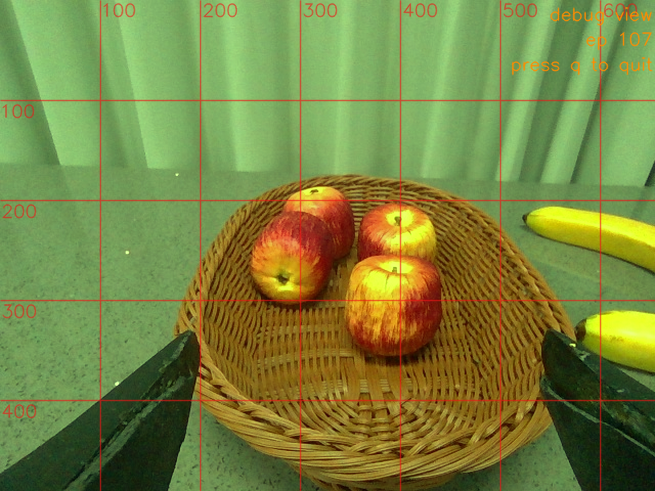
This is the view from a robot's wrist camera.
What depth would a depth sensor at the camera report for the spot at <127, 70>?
60.4 cm.

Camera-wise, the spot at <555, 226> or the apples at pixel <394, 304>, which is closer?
The apples at pixel <394, 304>.

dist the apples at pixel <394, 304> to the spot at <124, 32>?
56.3 cm.

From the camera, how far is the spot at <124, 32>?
56.5 cm.

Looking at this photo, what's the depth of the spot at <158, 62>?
60.1 cm.

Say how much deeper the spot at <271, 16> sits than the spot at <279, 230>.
25.5 cm.

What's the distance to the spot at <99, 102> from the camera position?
64.9 cm.

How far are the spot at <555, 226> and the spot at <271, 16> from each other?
46.7 cm.

